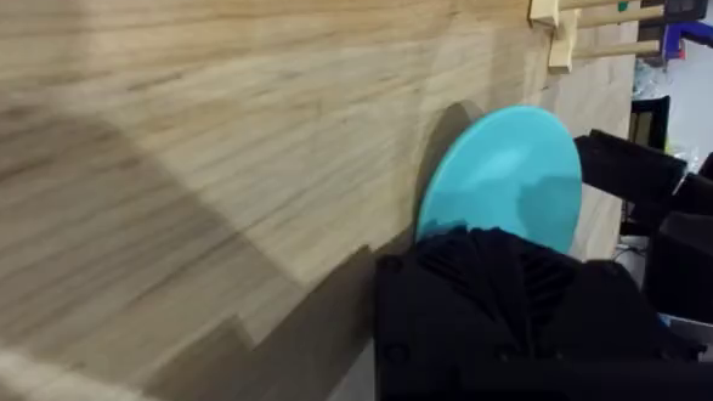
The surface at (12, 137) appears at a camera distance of 2.9 in.
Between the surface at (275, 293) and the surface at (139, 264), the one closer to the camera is the surface at (139, 264).
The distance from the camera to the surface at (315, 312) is 5.6 in.
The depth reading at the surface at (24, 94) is 3.0 in.
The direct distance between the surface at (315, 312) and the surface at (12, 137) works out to 3.7 in.
